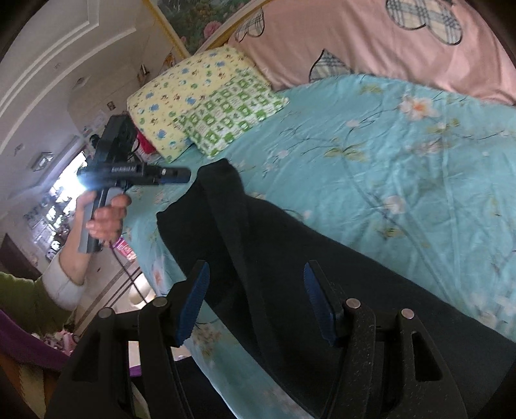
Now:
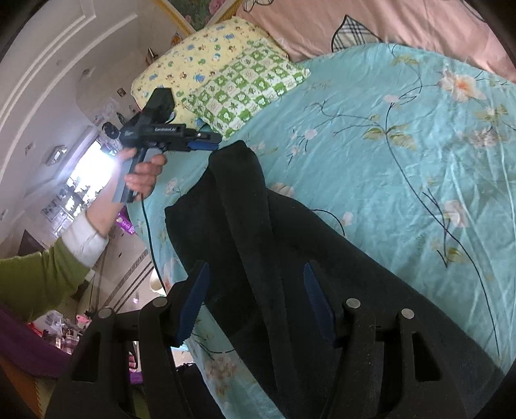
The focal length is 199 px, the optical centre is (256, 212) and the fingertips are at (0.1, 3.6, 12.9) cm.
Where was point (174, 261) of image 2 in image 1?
[165, 257]
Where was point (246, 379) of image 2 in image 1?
[228, 342]
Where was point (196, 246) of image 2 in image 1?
[186, 243]
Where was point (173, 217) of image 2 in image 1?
[163, 221]
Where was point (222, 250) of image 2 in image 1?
[209, 242]
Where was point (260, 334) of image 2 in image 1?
[239, 300]
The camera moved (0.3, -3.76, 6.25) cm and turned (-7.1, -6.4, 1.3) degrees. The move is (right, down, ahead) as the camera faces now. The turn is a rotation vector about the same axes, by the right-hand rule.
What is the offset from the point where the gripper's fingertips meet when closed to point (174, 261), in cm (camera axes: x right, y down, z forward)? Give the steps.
In image 1: (165, 257)
Lens distortion: small
Without the rotation = (165, 257) rotated by (7.1, 6.4, -1.3) degrees = (193, 232)
Disparity in y = 232 - 261 = -29 px
Pixels from centre = 232 - 212 = 20 px
Depth = (focal length * move down - pixels from centre * move ahead) / disparity = (199 * (-3.76) - 20 * 6.25) / (-29) = (-748.24 - 125) / (-29) = -873.24 / (-29) = 30.1 cm
Right of the camera ≈ -13.4 cm
Down from the camera ≈ 8.2 cm
Offset = (right, down, depth) - fingertips = (-13.4, 8.2, 30.1) - (0.1, 3.6, 12.9) = (-13.5, 4.6, 17.2) cm
Between the fingers? no
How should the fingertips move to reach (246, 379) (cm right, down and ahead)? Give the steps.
In image 1: (228, 342)
Lens distortion: too large to triangulate
Depth ≈ 13.6 cm
Right of the camera ≈ -0.9 cm
Down from the camera ≈ 15.6 cm
Offset = (right, down, depth) - fingertips = (-0.9, 15.6, 13.6) - (0.1, 3.6, 12.9) = (-1.0, 12.0, 0.7) cm
Between the fingers? no
